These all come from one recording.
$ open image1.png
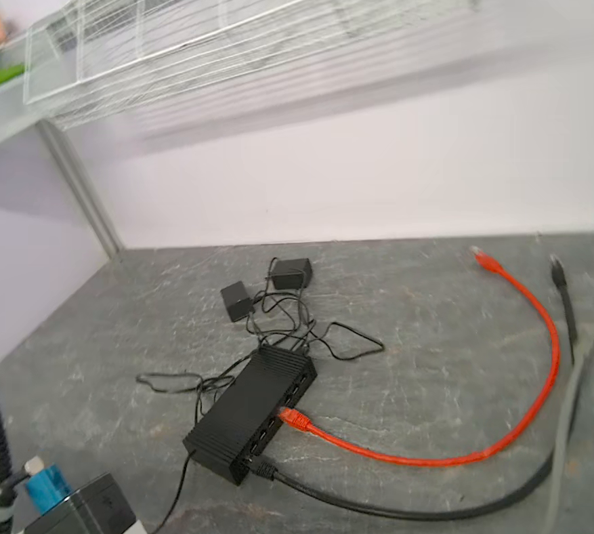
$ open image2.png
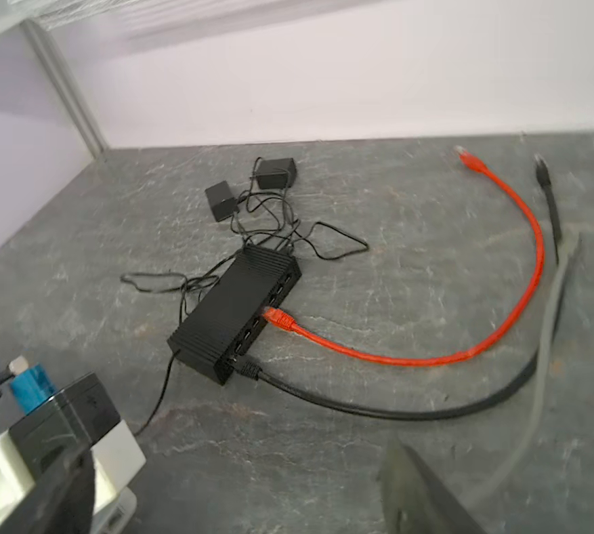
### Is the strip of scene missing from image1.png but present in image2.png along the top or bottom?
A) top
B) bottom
B)

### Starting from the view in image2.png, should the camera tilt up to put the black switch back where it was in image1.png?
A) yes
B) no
A)

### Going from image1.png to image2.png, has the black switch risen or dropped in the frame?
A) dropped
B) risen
B)

